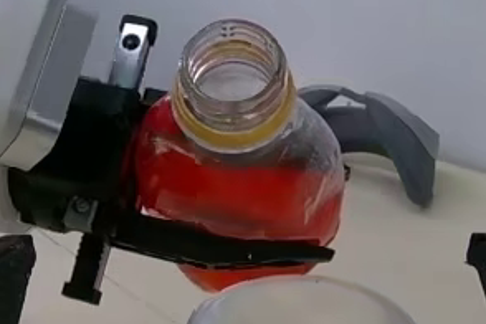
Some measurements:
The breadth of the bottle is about 62 mm.
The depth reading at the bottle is 193 mm.
